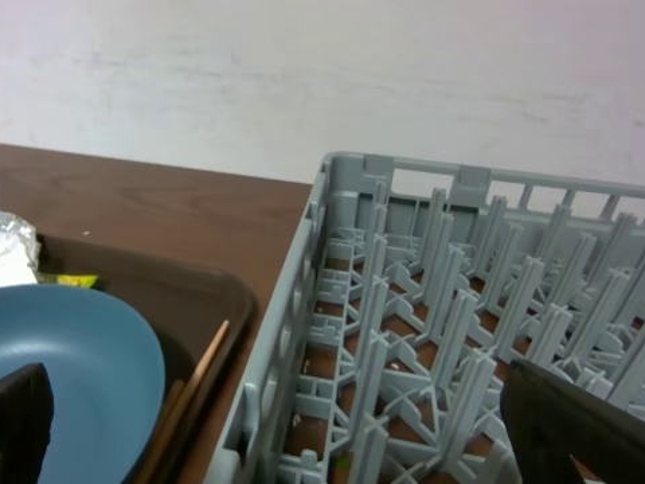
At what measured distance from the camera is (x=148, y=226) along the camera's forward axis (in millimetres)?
483

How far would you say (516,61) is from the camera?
52.5 centimetres

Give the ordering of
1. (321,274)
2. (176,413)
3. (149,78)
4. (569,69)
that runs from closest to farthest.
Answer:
(176,413)
(321,274)
(569,69)
(149,78)

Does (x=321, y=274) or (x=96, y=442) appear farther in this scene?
(x=321, y=274)

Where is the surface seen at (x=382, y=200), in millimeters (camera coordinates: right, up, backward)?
(62, 43, -469)

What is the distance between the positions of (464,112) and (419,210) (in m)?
0.167

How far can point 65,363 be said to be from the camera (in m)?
0.289

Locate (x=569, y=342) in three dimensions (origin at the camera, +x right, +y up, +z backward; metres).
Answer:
(0.191, -0.078, -0.358)

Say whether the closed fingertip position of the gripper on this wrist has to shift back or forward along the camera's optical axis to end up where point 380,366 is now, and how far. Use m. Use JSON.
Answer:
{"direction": "forward", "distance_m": 0.137}

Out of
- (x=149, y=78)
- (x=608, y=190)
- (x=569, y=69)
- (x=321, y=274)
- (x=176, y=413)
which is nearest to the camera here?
(x=176, y=413)

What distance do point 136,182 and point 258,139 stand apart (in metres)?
0.180

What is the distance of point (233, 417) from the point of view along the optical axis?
0.546 feet

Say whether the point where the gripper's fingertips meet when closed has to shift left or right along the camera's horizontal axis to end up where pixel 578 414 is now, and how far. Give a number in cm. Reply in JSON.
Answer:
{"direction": "right", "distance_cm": 5.1}

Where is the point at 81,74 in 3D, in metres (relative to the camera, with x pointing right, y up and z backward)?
(-0.349, 0.242, -0.595)

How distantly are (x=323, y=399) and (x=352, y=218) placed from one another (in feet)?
0.770

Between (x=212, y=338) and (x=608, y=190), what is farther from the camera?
(x=608, y=190)

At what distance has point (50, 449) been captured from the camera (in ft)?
0.275

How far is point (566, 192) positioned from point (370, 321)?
28.9 cm

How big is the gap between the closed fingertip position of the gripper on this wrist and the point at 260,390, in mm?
94

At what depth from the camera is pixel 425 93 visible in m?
0.553

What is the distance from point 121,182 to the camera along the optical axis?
22.68 inches

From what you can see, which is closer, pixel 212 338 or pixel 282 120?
pixel 212 338

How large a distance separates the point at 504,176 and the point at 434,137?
0.151 m

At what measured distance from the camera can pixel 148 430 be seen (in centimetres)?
22.0

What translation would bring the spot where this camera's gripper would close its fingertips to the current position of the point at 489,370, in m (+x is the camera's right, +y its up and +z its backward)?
(0.091, -0.029, -0.129)

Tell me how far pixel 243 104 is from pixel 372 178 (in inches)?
9.31

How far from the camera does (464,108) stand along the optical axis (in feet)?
1.821
